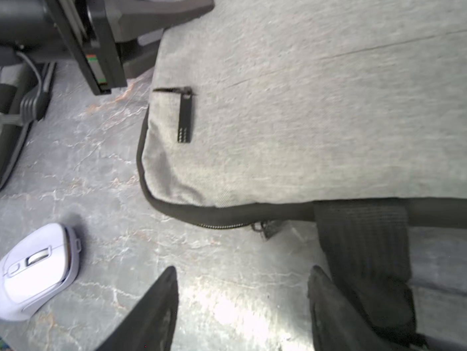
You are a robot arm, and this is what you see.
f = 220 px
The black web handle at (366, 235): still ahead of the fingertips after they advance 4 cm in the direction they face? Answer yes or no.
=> No
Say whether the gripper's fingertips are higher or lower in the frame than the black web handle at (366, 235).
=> Lower
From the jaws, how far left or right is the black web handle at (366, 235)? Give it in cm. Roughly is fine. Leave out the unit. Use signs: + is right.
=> +6
